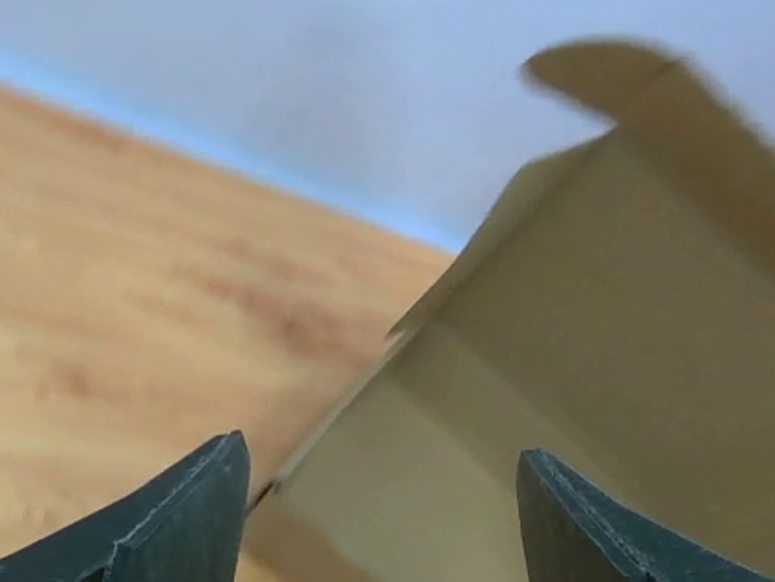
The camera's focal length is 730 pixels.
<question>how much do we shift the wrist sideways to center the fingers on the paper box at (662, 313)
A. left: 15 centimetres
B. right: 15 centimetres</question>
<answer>B.</answer>
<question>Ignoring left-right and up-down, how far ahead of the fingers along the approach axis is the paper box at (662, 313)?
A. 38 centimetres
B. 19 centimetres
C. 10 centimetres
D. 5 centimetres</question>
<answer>B.</answer>
